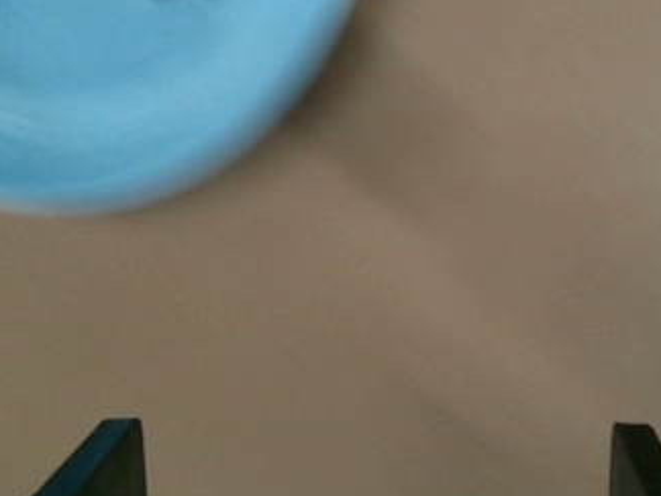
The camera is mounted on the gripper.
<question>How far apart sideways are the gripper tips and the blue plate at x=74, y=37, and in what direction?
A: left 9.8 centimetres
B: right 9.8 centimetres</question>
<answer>A</answer>
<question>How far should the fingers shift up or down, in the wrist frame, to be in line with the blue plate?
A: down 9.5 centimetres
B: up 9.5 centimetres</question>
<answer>B</answer>
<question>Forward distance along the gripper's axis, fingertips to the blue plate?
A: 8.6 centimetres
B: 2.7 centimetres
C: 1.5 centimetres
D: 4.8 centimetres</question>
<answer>A</answer>
